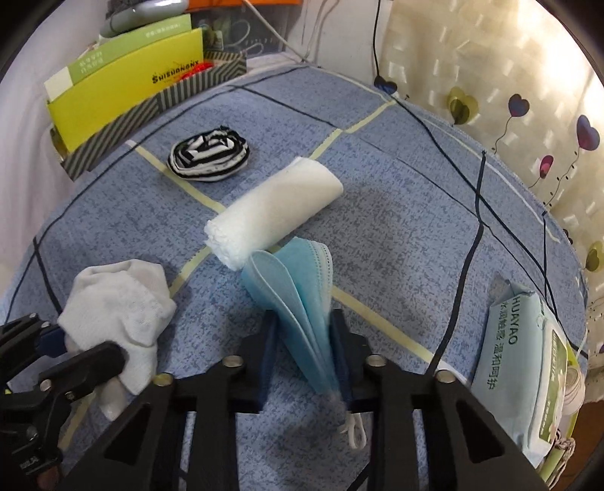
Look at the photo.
Q1. How much more distant than the black-and-white striped cloth near (210, 158) is the spot at pixel (447, 194)?
A1. approximately 4.7 centimeters

Q2. Estimate the true distance between the black-and-white striped cloth near (210, 158) and the rolled white towel near (271, 212).
A2. approximately 7.0 centimeters

Q3. Which has the larger depth value, the spot at pixel (238, 181) or the rolled white towel near (271, 212)?
A3. the spot at pixel (238, 181)

Q4. From the camera, how far is the spot at pixel (165, 170)?
A4. approximately 17.0 centimeters

Q5. Quick one: how much further out is the spot at pixel (411, 145) than the spot at pixel (300, 331)?
A5. approximately 13.0 centimeters

Q6. the spot at pixel (170, 129) further from lens than the spot at pixel (281, 401)
Reply YES or NO.
A6. YES

Q7. Determine the distance from the spot at pixel (411, 145) to the spot at pixel (281, 401).
A7. approximately 28.6 centimeters

